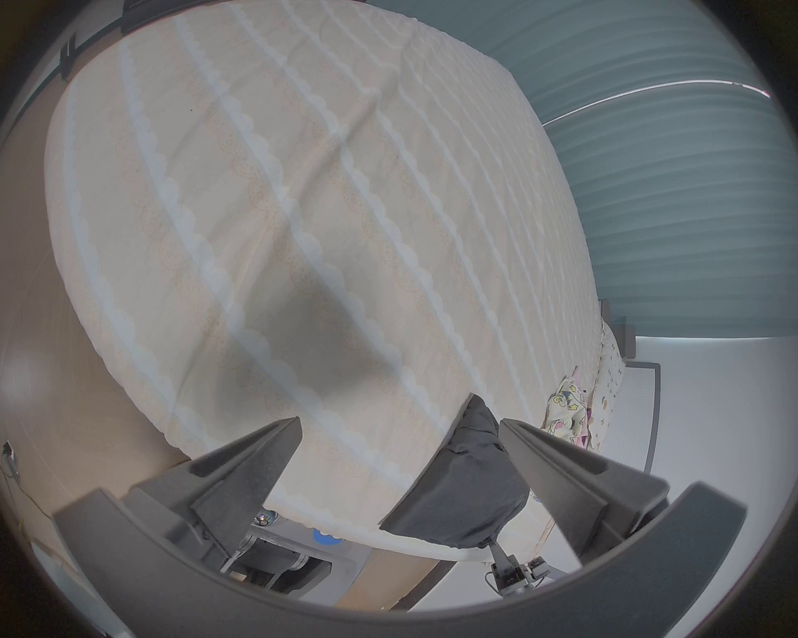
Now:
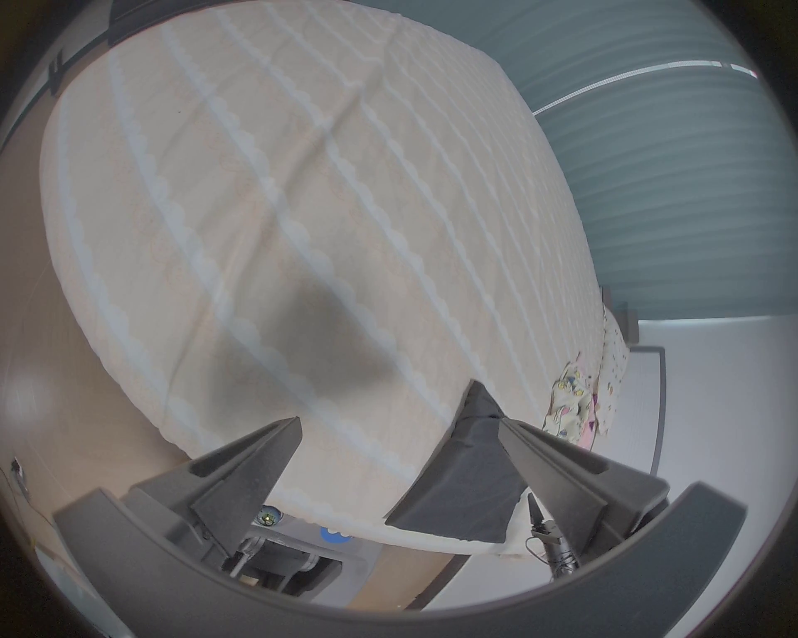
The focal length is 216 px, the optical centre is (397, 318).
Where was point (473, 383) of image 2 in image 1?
[472, 396]
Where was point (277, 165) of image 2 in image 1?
[291, 173]
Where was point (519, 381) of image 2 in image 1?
[517, 394]
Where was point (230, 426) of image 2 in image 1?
[236, 435]
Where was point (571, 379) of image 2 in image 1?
[567, 393]
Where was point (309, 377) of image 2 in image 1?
[316, 390]
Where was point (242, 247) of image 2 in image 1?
[253, 258]
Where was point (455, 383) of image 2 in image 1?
[455, 397]
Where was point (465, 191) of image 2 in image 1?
[475, 206]
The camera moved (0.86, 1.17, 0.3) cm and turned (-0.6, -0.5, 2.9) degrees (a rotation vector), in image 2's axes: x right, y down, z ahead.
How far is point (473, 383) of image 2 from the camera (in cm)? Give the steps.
Same point in image 1: (472, 396)
Lens distortion: small
Corrected for the turn = (472, 396) rotated by (0.6, 0.5, -2.9) degrees = (478, 390)
Parallax in y = 390 − 383 = 7 px, too small to triangulate
Depth ≈ 25.0 cm
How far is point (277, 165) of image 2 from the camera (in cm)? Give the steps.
Same point in image 1: (291, 173)
Lens distortion: too large to triangulate
Depth ≈ 13.7 cm
